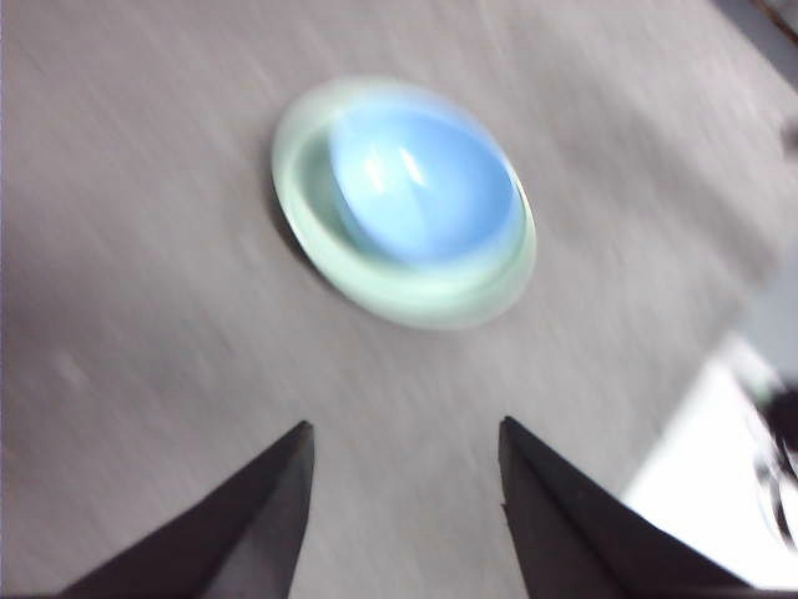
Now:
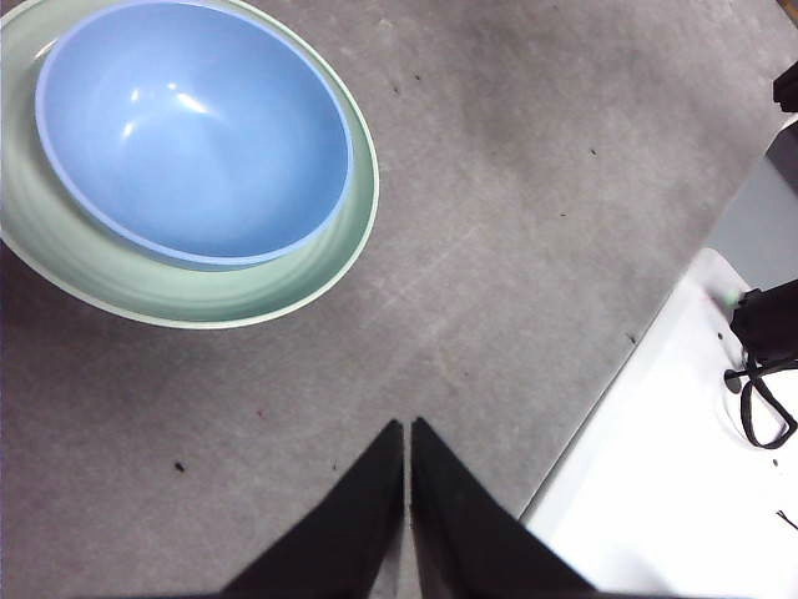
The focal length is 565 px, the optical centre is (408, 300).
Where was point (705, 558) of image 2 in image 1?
out of view
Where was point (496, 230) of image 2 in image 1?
[523, 330]
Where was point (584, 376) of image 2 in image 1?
[611, 470]
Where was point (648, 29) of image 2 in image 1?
[667, 129]
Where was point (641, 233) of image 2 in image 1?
[665, 327]
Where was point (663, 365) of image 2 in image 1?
[692, 457]
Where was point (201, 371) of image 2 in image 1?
hidden
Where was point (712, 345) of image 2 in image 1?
[742, 435]
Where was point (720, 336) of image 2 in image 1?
[749, 420]
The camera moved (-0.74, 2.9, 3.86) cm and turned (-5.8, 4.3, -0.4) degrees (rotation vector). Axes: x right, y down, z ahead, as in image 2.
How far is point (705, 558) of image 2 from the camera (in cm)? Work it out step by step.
Match in image 1: out of view, so can't triangulate
Depth ≈ 39.0 cm
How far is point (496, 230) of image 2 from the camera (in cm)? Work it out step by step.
Match in image 1: (523, 330)
Lens distortion: small
Without the rotation = (523, 330) rotated by (5.8, -4.3, 0.4) degrees = (479, 273)
Shift in y = 273 - 230 = 43 px
Pixels from centre = 273 - 300 = -27 px
Depth = (focal length × move down - pixels from centre × move ahead) / shift = (565 × 2.9 - (-27) × 3.86) / 43 = (1638.5 - (-104.22)) / 43 = 1742.72 / 43 = 40.5 cm
